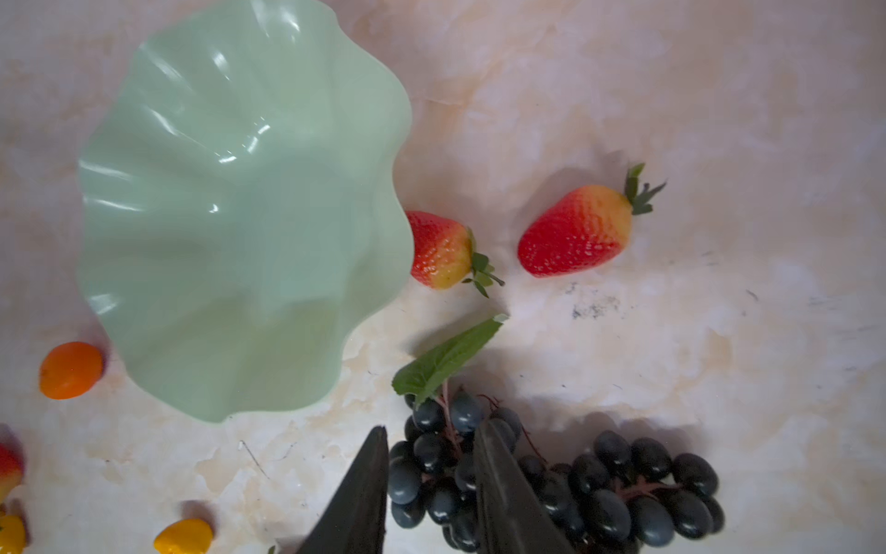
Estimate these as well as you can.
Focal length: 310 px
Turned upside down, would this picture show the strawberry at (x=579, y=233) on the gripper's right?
No.
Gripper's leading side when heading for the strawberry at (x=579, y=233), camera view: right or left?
Right.
